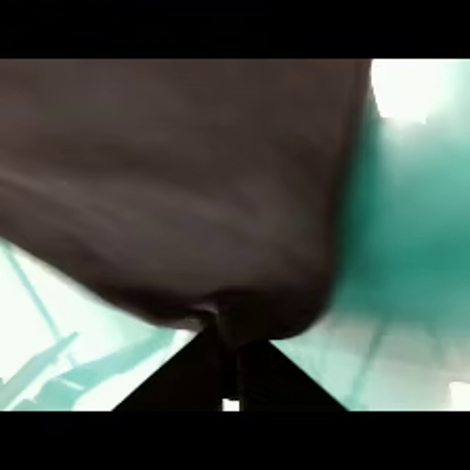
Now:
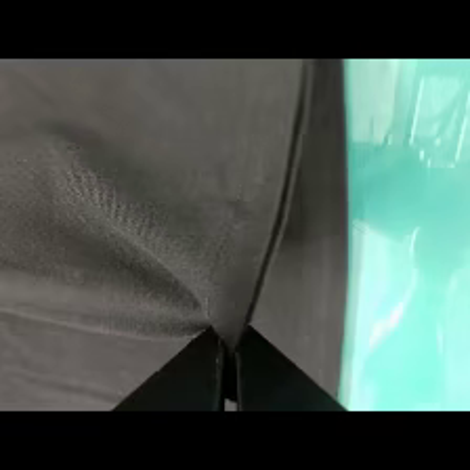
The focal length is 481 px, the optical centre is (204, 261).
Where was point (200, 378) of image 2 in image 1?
on the gripper
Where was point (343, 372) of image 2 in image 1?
out of view
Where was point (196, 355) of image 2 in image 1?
on the gripper
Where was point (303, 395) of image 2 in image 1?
on the gripper
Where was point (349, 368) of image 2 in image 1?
out of view
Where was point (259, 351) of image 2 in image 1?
on the gripper
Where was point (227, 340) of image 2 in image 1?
on the gripper
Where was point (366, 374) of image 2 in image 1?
out of view
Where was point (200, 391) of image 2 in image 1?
on the gripper
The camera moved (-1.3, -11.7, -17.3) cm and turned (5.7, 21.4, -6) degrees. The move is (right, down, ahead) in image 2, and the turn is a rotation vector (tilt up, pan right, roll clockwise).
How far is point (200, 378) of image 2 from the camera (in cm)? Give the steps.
Match in image 1: it moves with the camera, so can't triangulate
Depth by eye ≈ 11.9 cm
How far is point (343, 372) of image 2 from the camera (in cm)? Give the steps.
Match in image 1: out of view, so can't triangulate
Depth by eye ≈ 23.9 cm
